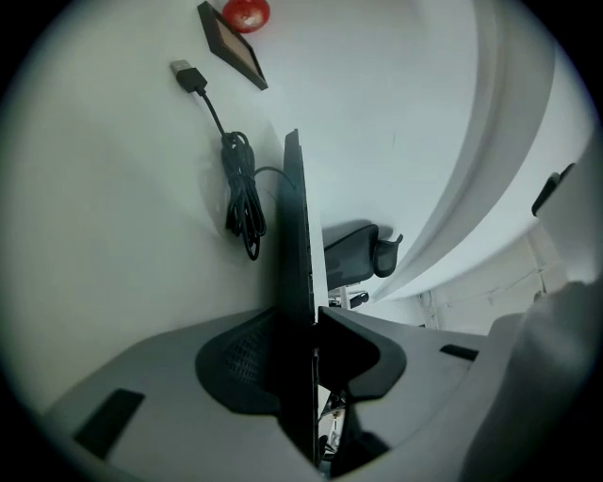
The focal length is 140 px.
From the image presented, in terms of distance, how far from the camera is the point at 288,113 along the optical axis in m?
0.286

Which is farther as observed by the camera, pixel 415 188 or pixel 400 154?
pixel 415 188

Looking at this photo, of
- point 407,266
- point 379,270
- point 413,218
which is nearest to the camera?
point 413,218

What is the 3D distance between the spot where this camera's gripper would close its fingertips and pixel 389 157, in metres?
0.502

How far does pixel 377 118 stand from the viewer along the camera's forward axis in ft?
0.931

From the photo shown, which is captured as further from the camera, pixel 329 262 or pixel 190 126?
pixel 329 262

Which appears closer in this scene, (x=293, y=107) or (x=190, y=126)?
(x=190, y=126)

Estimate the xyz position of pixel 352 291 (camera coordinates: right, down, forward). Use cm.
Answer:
(93.3, 96.9, 248.4)

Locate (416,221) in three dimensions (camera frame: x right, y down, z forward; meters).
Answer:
(0.640, -0.100, 0.672)

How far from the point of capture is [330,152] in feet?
1.255

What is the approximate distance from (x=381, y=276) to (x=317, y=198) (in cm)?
73.4

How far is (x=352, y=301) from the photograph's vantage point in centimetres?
263.9

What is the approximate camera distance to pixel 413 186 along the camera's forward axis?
18.74 inches

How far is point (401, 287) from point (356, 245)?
1.559 m

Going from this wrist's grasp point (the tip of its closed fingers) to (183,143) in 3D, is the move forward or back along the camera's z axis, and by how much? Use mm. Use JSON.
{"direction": "back", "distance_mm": 41}

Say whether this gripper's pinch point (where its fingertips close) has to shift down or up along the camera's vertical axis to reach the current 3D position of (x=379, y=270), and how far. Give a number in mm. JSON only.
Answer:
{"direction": "down", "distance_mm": 158}

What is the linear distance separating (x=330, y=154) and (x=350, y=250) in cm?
51.3

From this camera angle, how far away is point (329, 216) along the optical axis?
648mm

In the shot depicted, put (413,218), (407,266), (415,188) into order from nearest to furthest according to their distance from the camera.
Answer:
(415,188) < (413,218) < (407,266)

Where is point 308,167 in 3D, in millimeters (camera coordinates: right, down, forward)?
(19, -233, 429)

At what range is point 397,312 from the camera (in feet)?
10.012

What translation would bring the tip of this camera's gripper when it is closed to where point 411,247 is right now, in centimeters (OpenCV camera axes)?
(82.0, 0.6, 82.5)

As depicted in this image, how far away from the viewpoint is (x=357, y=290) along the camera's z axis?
244.8 centimetres

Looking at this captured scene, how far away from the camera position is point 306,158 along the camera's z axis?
1.320 ft

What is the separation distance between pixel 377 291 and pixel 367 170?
305.6cm

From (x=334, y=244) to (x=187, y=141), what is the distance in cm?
68.6

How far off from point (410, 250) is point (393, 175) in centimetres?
84.7
